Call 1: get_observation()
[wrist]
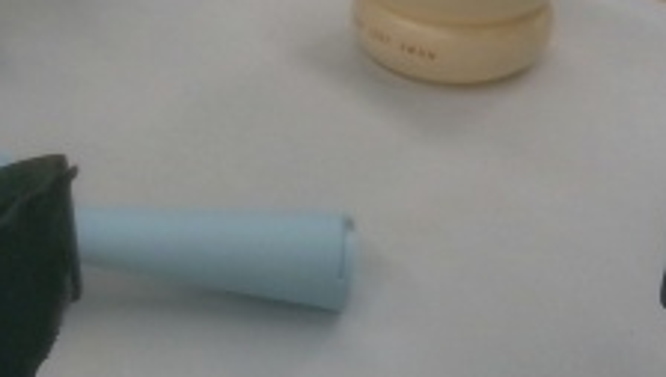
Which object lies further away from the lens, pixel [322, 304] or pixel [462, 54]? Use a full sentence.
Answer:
Of the two, pixel [322, 304] and pixel [462, 54], the farther is pixel [462, 54].
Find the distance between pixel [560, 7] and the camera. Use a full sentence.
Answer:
As far as I can tell, pixel [560, 7] is 0.386 m from the camera.
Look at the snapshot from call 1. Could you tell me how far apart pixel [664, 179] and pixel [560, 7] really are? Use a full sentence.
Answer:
The segment joining pixel [664, 179] and pixel [560, 7] has a length of 0.161 m.
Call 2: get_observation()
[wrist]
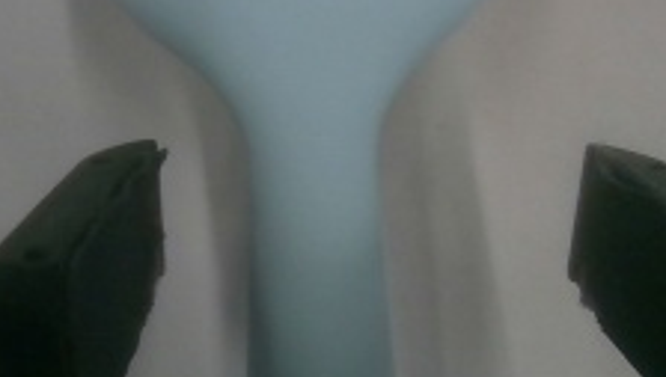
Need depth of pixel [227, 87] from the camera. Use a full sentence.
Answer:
Seen from the camera, pixel [227, 87] lies at a depth of 0.098 m.
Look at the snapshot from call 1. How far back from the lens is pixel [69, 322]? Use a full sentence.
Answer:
In camera coordinates, pixel [69, 322] has a depth of 0.206 m.
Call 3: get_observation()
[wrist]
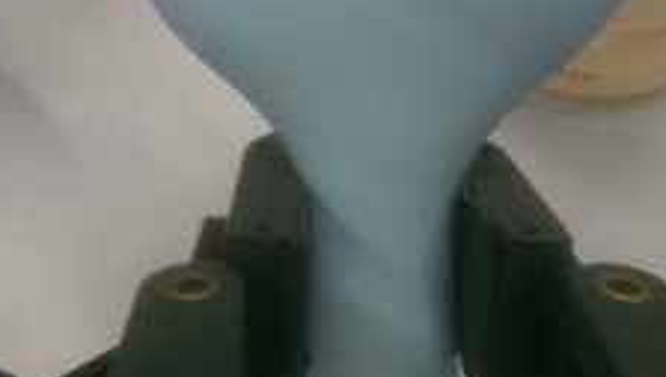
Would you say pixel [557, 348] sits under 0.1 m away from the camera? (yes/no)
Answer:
Yes
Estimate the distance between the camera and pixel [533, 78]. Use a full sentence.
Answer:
In this image, the depth of pixel [533, 78] is roughly 0.085 m.
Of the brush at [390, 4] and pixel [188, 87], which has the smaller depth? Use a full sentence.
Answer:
Between the brush at [390, 4] and pixel [188, 87], the one more in the foreground is the brush at [390, 4].
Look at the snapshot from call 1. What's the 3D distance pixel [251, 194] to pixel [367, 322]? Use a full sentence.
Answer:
Taking depth into account, pixel [251, 194] and pixel [367, 322] are 0.074 m apart.
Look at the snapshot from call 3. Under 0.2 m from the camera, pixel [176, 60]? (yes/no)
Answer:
No
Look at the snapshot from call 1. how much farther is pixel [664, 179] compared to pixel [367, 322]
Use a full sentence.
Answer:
The depth of pixel [664, 179] minus the depth of pixel [367, 322] comes out to 0.055 m.
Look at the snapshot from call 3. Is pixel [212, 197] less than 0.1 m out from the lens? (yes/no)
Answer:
No
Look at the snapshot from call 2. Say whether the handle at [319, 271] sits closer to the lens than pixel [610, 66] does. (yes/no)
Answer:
Yes
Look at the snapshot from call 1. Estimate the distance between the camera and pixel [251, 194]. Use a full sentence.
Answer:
The photo places pixel [251, 194] at a depth of 0.255 m.
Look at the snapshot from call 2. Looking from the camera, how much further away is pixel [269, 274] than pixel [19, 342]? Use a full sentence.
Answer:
The distance from the camera to pixel [269, 274] exceeds that to pixel [19, 342] by 0.021 m.
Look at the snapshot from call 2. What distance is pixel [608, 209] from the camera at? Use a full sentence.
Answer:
Along the camera's viewing axis, pixel [608, 209] is 0.089 m out.
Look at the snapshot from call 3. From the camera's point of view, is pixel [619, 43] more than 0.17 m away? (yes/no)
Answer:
Yes
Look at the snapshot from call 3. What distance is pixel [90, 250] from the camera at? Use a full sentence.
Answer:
Seen from the camera, pixel [90, 250] lies at a depth of 0.235 m.
